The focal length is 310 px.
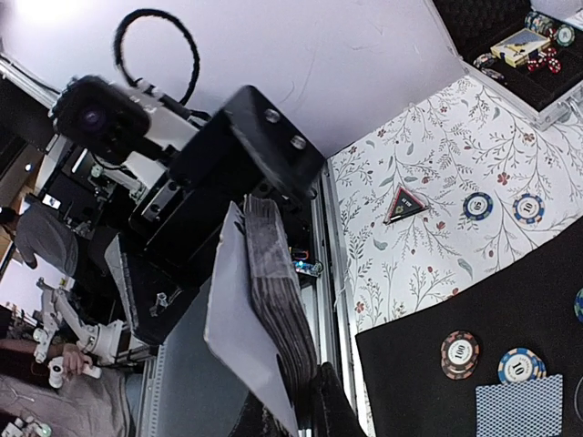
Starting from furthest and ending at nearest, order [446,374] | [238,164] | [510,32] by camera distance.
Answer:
[510,32], [446,374], [238,164]

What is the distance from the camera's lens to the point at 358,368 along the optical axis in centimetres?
33.7

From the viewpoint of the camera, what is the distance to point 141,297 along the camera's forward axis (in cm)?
14.0

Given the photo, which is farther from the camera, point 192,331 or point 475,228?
point 192,331

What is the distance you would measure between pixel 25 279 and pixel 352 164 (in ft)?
10.89

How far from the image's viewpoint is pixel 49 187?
2.98 meters

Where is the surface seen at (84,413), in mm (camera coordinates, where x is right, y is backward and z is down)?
(-631, -657, 593)

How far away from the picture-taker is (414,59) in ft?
1.63

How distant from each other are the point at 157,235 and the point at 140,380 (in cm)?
83.1

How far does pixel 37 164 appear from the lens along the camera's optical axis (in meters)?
4.00

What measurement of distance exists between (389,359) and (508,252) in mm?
180

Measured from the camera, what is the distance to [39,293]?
226.3 centimetres

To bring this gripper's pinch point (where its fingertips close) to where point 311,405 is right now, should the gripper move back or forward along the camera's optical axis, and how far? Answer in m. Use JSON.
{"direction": "back", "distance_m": 0.025}

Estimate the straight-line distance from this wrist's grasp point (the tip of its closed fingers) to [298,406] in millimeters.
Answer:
25

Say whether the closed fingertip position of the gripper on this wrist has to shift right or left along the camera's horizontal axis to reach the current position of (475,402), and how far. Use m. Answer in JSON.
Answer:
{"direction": "right", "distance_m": 0.176}

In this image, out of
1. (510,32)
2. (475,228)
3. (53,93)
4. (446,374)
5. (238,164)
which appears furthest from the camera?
(53,93)

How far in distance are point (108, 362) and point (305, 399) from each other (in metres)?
1.04

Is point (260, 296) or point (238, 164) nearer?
point (260, 296)

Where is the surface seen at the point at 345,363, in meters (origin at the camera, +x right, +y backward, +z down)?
(0.066, -0.356, 0.184)

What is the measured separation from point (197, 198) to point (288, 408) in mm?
142

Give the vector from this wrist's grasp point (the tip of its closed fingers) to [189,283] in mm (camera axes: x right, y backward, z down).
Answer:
(-68, -96, -10)

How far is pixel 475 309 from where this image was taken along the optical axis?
0.28 m

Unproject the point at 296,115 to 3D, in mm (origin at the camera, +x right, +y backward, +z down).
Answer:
(6, -600, -204)

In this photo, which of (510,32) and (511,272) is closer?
(511,272)

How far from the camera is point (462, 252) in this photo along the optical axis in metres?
0.33

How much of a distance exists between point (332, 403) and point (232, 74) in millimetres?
571

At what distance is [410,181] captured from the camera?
0.43 metres
